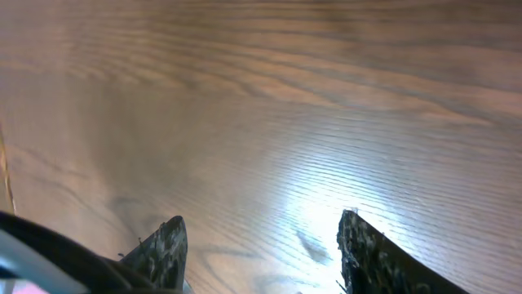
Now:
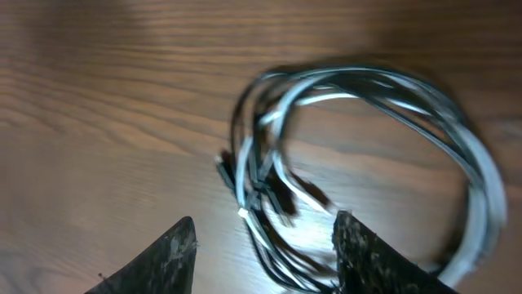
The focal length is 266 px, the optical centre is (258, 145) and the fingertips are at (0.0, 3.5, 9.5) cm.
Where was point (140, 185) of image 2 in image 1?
[272, 137]
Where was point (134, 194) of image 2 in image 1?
[263, 147]
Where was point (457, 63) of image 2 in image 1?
out of view
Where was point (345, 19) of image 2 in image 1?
out of view
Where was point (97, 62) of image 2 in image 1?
[240, 17]
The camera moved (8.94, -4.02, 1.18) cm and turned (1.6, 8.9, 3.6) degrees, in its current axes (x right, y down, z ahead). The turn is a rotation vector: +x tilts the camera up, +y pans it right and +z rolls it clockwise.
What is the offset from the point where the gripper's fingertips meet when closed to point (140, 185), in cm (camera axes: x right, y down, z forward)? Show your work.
In image 1: (272, 137)
Lens distortion: small
Corrected for the turn = (272, 137) rotated by (-1.6, -8.9, -3.6) degrees = (230, 145)
Parallax in x = 230 - 140 = 90 px
Pixels from centre = 230 - 258 = -28 px
Depth = (focal length · move right - pixels from centre · move ahead) / parallax = (266 · 8.94 - (-28) · 1.18) / 90 = (2378.04 - (-33.04)) / 90 = 2411.08 / 90 = 26.8 cm
Right of the camera = (x - centre x) · depth / focal length = (140 - 258) · 26.8 / 266 = -11.9 cm
Down from the camera = (y - centre y) · depth / focal length = (185 - 145) · 26.8 / 266 = 4.0 cm
From the fingertips = (right, down, depth) - fingertips = (-11.9, 4.0, 26.8) - (0.0, 3.5, 9.5) = (-11.9, 0.5, 17.3) cm
Between the fingers? no
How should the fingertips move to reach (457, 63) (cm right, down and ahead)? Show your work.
In image 1: out of view, so can't triangulate
Depth ≈ 14.9 cm
Right of the camera ≈ 11.3 cm
Down from the camera ≈ -4.7 cm
From the fingertips = (right, down, depth) - fingertips = (11.3, -4.7, 14.9) - (0.0, 3.5, 9.5) = (11.3, -8.2, 5.4) cm
Between the fingers? no
